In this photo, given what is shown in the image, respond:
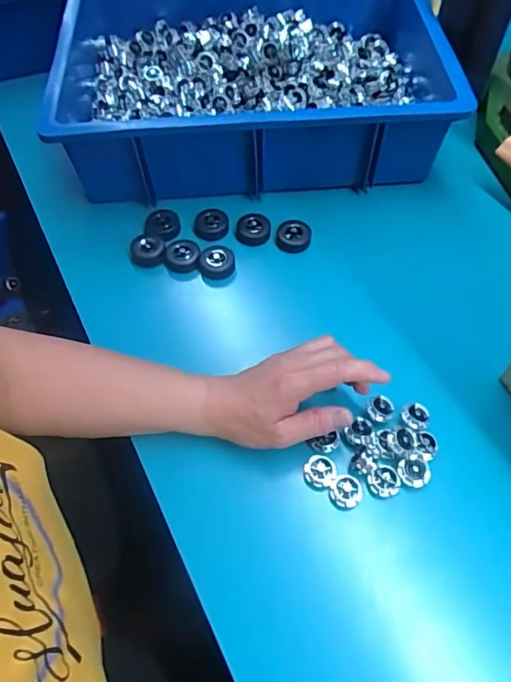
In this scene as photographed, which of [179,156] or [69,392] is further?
[179,156]

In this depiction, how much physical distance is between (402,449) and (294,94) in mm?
486

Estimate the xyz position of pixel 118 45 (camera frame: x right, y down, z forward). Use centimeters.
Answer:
(-21.4, -45.9, 78.9)

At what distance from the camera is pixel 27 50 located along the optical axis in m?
0.887

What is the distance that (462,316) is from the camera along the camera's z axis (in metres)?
0.564

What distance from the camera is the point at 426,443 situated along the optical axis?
430 millimetres

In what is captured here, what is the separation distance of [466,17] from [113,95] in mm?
467

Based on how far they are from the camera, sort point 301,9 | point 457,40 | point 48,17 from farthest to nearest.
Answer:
1. point 48,17
2. point 301,9
3. point 457,40

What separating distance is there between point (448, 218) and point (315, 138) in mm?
183

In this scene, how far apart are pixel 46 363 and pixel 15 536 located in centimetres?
16.3

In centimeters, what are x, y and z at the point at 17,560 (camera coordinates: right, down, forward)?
(-14.0, 12.9, 29.9)

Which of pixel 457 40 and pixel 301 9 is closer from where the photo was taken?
pixel 457 40

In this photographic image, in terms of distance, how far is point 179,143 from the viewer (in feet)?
1.844

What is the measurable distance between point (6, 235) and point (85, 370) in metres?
0.647

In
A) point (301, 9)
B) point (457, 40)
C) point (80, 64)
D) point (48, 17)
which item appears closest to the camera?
point (457, 40)

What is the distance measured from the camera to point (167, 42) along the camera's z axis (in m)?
0.782

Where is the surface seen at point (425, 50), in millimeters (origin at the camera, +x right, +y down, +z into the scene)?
(233, -397, 695)

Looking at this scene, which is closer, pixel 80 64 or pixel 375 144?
pixel 375 144

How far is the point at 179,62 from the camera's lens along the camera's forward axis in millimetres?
757

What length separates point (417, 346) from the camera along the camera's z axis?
0.561 metres

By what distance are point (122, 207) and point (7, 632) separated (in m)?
0.500

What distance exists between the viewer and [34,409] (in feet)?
1.415

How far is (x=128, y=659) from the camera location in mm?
563
